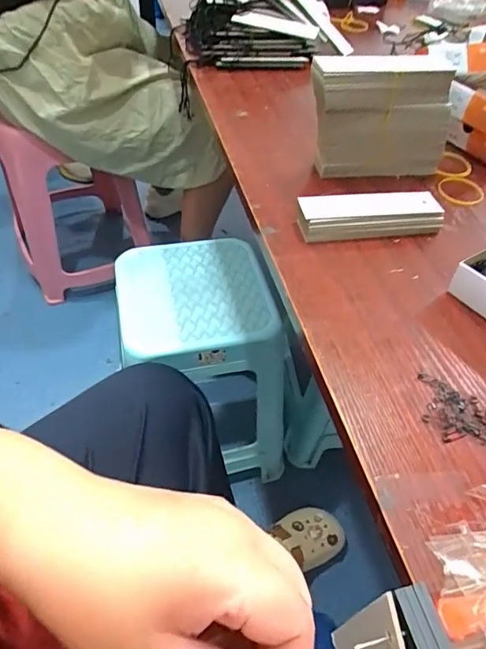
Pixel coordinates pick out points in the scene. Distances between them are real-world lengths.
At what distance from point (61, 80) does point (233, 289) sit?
539 millimetres

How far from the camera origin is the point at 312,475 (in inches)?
39.49

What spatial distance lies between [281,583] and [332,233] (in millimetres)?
293

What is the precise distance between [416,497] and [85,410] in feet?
1.007

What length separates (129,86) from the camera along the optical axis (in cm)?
94.6

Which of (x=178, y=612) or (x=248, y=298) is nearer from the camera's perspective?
(x=178, y=612)

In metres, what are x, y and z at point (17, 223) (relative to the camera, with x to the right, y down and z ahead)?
(-0.583, -0.260, 1.195)

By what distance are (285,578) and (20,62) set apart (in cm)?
101.0

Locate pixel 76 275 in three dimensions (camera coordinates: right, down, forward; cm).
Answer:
(-46.3, -13.7, 128.3)

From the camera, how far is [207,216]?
5.269ft

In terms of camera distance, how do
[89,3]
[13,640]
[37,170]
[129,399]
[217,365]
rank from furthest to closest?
[37,170] > [89,3] > [217,365] > [129,399] > [13,640]

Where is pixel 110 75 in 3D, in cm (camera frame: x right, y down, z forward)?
(-26.5, -49.7, 92.2)

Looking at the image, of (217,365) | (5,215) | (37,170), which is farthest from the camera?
(5,215)

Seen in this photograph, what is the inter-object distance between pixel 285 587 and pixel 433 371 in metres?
0.194

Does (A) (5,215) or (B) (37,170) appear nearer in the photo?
(B) (37,170)

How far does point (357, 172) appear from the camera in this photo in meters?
0.478

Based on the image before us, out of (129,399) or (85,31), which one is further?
(85,31)

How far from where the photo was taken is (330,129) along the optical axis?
0.445m

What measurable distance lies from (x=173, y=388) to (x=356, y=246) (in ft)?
0.706

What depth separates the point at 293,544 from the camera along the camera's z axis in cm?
85.3

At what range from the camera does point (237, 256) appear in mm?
807

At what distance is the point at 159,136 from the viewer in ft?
3.308

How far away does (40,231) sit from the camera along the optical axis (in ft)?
4.048
